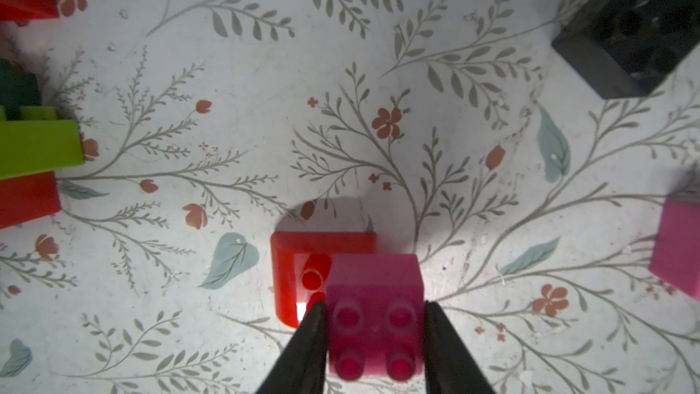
the pink brick at x=375, y=281 up/down from approach axis (gripper frame) - 1.7 centimetres up
approach-axis distance from the gripper tips to the red curved brick at x=291, y=273 - 2.1 centimetres
the pink brick at x=375, y=281 depth from viewpoint - 8.7 centimetres
the red curved brick at x=291, y=273 side relative to gripper (left/right) - left
lateral move to align with the pink brick at x=375, y=281 - 0.2 centimetres left
